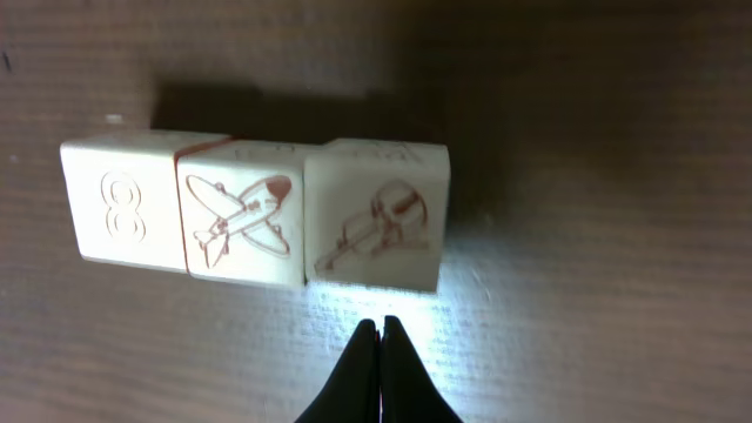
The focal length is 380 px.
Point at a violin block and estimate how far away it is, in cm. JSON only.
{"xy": [377, 181], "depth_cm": 7.8}
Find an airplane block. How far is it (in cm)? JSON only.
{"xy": [241, 178], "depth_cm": 8.3}
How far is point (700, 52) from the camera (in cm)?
8.8
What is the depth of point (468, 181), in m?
0.11
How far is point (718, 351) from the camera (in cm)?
10.8
